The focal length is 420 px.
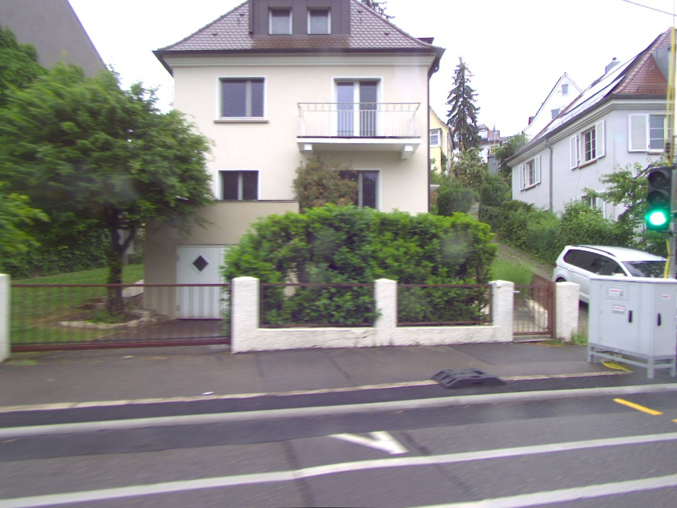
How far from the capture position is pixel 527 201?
2120 cm

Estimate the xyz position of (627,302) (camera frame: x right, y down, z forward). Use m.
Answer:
(4.19, 0.67, 6.17)

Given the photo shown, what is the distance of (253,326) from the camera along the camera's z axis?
21.5 feet

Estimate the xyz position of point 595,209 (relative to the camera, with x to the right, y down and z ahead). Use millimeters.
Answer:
(9996, -1640, 16495)

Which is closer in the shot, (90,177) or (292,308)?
(292,308)

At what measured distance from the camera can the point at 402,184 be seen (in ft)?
45.9

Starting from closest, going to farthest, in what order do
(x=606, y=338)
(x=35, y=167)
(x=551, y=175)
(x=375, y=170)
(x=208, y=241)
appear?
(x=606, y=338) → (x=35, y=167) → (x=208, y=241) → (x=375, y=170) → (x=551, y=175)

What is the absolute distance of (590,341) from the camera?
665 centimetres

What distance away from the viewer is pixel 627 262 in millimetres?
10471

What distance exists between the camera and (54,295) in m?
11.7

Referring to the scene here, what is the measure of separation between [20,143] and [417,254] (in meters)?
8.59

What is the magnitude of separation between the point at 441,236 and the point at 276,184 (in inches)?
290

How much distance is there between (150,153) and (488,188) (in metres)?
23.9

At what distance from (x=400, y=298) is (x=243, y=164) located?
331 inches

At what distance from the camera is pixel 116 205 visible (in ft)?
28.2

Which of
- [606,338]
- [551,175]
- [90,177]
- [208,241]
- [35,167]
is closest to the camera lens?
[606,338]

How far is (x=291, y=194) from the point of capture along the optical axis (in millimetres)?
13953

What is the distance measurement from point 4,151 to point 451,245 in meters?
9.32

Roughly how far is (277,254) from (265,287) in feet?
2.59

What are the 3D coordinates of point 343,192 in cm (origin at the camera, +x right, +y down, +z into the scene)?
(17, -185, 1308)

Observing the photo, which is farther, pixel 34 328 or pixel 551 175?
pixel 551 175

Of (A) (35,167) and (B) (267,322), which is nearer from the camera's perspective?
(B) (267,322)

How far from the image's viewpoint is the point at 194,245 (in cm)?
1186
